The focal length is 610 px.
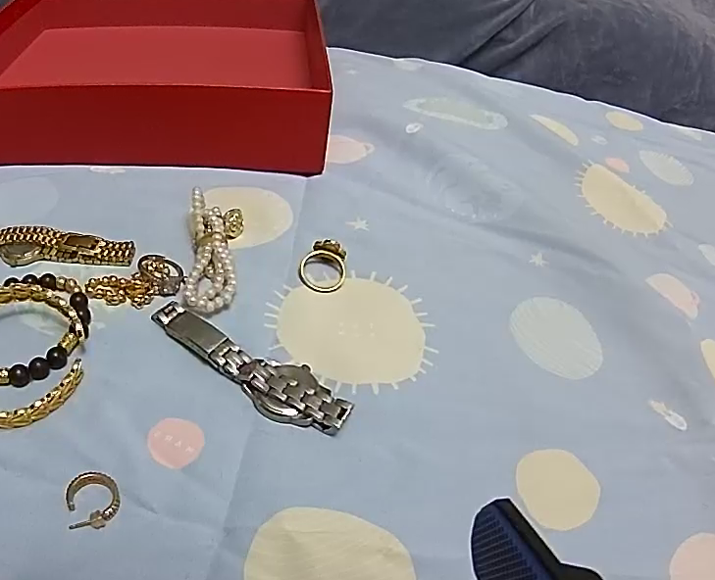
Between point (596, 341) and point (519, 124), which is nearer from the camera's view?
point (596, 341)

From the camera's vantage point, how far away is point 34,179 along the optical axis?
0.943 ft

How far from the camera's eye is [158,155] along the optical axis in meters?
0.306

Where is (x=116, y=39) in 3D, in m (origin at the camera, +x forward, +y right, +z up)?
(0.442, -0.189, 0.213)

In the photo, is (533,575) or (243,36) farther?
(243,36)

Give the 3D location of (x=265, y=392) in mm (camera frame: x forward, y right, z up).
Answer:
(209, -32, -36)

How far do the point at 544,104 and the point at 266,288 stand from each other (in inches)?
12.84

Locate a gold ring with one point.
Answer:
[324,267]

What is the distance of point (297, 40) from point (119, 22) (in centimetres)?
15.6

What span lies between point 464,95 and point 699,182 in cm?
20.4

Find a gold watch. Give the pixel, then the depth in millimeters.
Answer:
(44, 246), 247 millimeters

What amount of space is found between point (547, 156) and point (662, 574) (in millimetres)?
278

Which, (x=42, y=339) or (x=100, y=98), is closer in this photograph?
(x=42, y=339)

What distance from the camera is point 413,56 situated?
0.877m

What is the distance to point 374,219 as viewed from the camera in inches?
11.98

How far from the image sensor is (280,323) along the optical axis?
0.793 feet

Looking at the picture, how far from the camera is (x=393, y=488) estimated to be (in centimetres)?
19.5

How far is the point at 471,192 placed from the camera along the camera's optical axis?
0.331 meters

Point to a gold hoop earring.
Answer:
(93, 498)

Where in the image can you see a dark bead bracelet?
[25, 334]

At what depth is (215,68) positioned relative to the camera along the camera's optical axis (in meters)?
0.415
